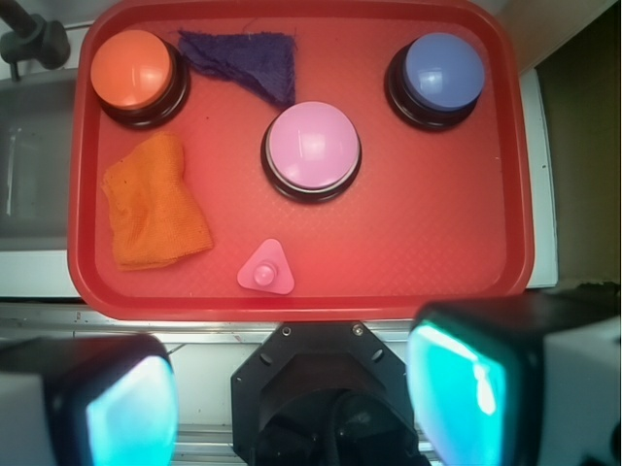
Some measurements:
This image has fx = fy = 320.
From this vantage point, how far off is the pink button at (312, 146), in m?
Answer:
0.254 metres
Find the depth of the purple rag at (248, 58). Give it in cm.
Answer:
27.5 centimetres
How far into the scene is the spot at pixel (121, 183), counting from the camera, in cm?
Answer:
27.4 centimetres
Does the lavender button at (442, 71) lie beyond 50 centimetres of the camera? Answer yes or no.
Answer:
no
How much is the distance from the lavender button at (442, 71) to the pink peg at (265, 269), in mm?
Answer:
223 millimetres
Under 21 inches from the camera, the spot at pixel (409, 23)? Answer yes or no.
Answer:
yes
